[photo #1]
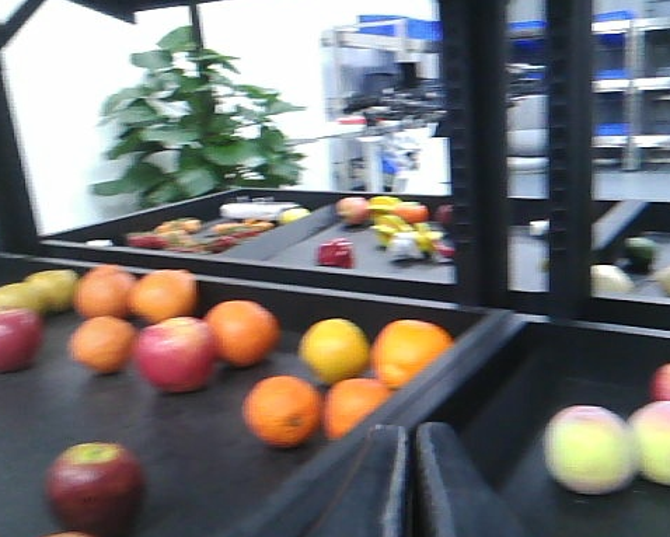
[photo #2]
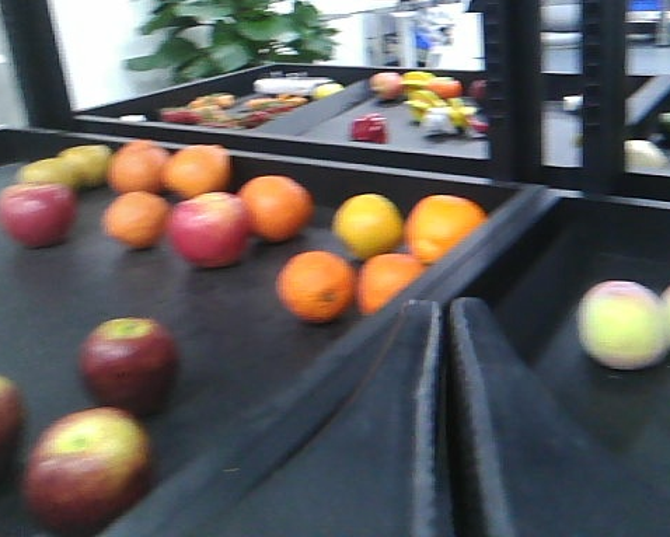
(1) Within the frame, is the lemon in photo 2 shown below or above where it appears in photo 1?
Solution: above
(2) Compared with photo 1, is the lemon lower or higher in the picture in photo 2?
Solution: higher
